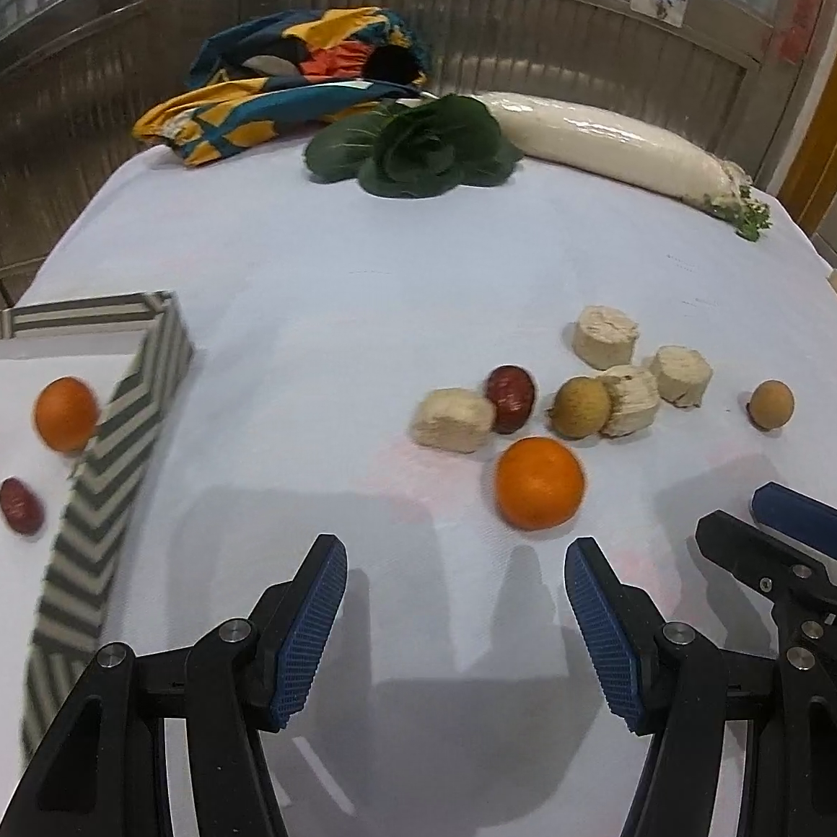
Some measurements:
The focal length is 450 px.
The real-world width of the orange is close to 3 cm.
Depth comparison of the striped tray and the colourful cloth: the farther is the colourful cloth.
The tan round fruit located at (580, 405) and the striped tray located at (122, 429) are 17 cm apart.
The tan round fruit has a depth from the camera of 17 cm.
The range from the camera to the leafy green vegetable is 29 cm.
